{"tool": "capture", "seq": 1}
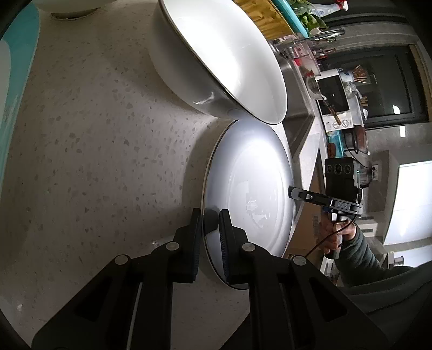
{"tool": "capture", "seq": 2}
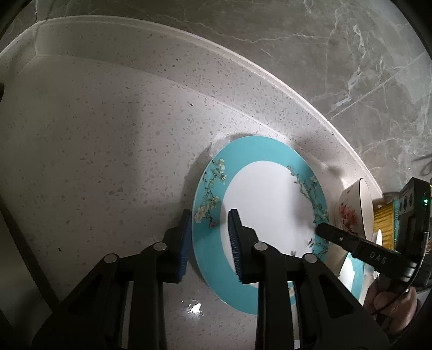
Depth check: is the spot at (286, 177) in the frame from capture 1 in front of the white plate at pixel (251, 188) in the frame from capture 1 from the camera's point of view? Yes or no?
No.
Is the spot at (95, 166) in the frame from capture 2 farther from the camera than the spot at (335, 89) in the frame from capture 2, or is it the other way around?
The spot at (335, 89) in the frame from capture 2.
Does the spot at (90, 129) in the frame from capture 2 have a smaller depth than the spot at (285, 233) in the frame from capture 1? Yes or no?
Yes.
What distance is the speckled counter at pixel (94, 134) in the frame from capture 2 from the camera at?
0.136 meters.
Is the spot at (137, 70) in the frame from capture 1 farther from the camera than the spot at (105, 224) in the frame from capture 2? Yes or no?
No.
